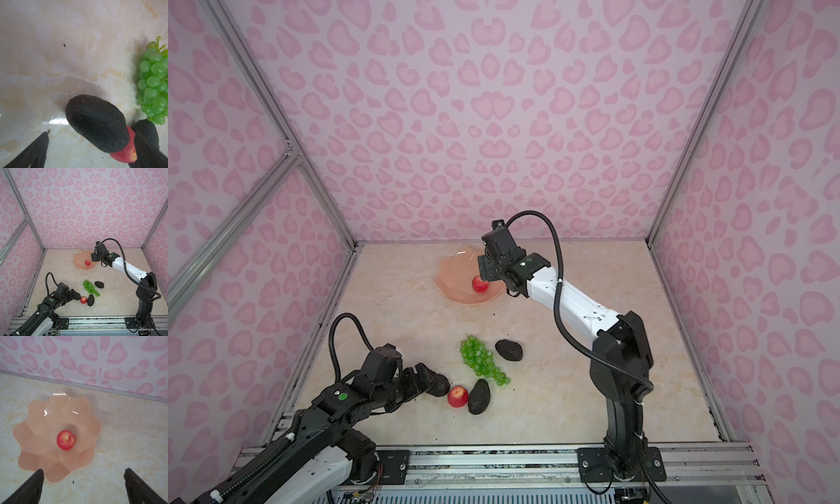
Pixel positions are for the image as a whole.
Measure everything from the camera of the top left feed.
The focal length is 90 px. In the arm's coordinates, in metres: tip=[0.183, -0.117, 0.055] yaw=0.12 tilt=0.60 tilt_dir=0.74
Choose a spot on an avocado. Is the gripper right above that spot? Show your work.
Avocado: at (96, 123)
Where the gripper would land: (85, 133)
Error right in the image ~ 0.009 m
Error up in the image ~ 0.011 m
Image right, in the arm's axes = (cos(yaw), sin(yaw)) = (cos(0.12), sin(0.12)) = (0.993, 0.120)
Image up, in the arm's axes = (-sin(yaw), cos(yaw)) = (-0.120, 0.993)
Move = error right * image right + error up * image up = 0.009 * (0.993, 0.120) + 0.011 * (-0.120, 0.993) = (0.008, 0.012) m
New position = tip + move = (0.183, -0.117) + (0.008, 0.012) = (0.191, -0.105) m
Length of the move = sqrt(0.008**2 + 0.012**2) = 0.014 m
Lined up (within 0.02 m)? 0.014 < 0.02, so yes
